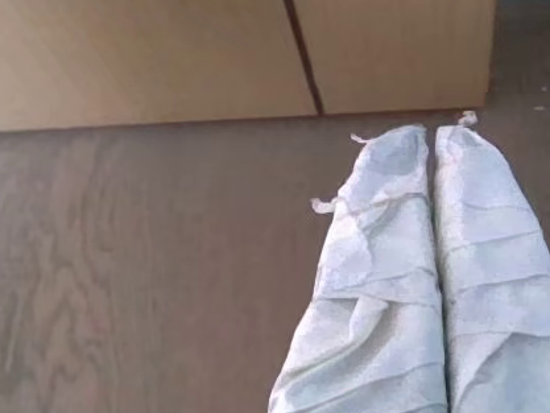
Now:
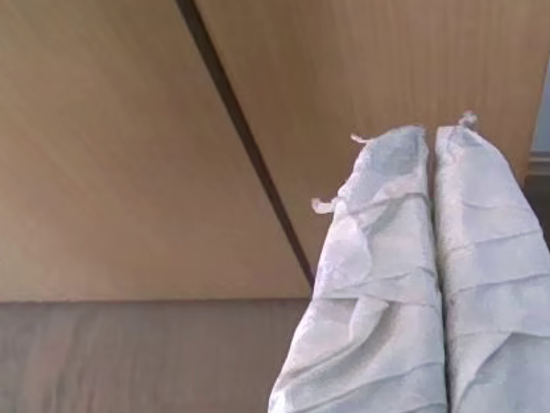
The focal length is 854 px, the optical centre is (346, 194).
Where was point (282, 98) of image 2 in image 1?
out of view
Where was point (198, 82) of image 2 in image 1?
out of view
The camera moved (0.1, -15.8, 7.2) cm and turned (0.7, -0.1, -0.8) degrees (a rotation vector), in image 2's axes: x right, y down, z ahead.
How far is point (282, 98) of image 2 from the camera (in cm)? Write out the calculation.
In image 1: out of view, so can't triangulate
Depth ≈ 43.5 cm
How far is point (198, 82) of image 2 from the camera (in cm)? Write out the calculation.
In image 1: out of view, so can't triangulate
Depth ≈ 41.5 cm
